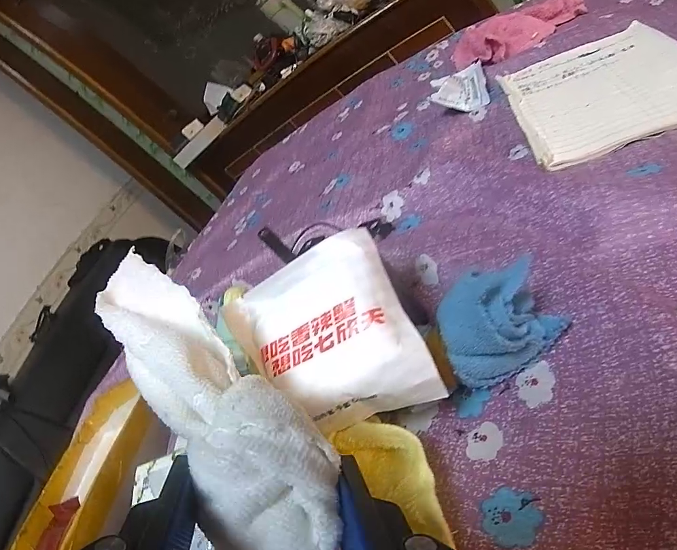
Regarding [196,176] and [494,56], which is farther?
[196,176]

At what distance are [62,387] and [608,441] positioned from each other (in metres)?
1.442

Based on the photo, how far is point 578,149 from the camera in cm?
21.9

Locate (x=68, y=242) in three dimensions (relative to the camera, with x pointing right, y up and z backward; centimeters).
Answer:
(-114.8, 19.1, -154.0)

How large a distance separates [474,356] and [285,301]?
8.2 centimetres

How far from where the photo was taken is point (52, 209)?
152.8 centimetres

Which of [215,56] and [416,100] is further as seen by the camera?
[215,56]

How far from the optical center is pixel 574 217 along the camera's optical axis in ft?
0.611

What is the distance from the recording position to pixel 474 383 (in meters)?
0.159

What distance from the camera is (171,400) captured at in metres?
0.125

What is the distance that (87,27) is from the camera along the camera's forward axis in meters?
1.345

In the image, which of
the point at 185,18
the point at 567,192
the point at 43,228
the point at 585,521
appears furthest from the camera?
the point at 43,228

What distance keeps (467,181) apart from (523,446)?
17.7cm

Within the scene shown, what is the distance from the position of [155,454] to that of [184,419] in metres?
0.203

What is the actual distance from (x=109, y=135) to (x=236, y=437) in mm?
1917

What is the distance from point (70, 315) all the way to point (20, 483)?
0.634 meters

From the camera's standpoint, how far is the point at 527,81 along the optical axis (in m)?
0.326

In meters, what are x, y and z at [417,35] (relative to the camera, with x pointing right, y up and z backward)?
(0.253, 0.700, -1.055)

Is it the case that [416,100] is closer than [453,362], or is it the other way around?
[453,362]

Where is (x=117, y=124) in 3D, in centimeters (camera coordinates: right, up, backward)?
(-94.9, 73.2, -162.9)

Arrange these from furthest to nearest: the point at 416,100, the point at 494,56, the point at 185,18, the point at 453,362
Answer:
the point at 185,18, the point at 416,100, the point at 494,56, the point at 453,362

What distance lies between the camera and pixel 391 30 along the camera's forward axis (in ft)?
3.468

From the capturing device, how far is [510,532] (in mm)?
110
